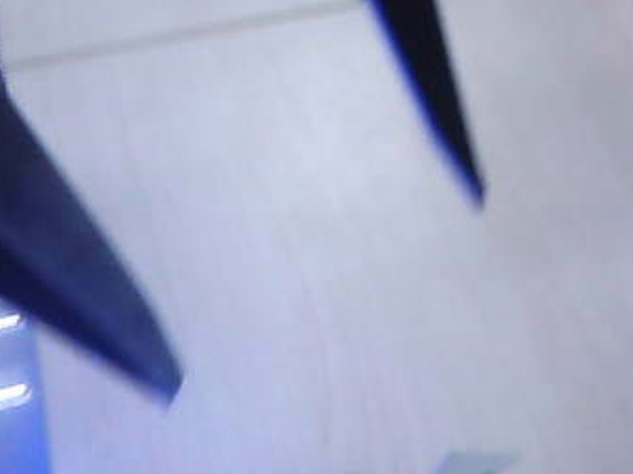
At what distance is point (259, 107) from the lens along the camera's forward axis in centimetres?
41.8

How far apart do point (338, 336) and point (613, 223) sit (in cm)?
13.6

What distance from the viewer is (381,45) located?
17.20 inches

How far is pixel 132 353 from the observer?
0.508 ft

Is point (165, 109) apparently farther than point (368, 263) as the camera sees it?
Yes

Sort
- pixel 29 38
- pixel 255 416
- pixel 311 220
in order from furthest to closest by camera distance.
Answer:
pixel 29 38, pixel 311 220, pixel 255 416

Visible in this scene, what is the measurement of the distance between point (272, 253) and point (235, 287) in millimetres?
22

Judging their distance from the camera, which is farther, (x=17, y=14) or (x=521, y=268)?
(x=17, y=14)

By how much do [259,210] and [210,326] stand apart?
0.059m

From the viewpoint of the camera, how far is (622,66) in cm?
42.4

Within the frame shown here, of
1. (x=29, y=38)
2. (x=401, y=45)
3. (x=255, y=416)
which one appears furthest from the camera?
(x=29, y=38)

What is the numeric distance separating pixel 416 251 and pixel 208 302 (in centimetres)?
9.1

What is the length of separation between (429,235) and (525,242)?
0.043m

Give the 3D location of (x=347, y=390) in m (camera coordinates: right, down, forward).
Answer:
(0.012, 0.061, 0.341)

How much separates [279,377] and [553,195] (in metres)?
0.150

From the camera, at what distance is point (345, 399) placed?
1.114ft

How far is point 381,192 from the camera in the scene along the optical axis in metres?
0.390

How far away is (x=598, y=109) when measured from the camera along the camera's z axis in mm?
410

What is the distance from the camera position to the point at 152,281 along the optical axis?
371 millimetres

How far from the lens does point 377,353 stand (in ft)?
1.146

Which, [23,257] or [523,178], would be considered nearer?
[23,257]

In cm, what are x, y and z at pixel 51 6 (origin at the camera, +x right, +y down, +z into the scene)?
(-13.5, -11.9, 45.7)

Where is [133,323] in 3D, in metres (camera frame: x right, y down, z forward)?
(-0.032, 0.015, 0.158)
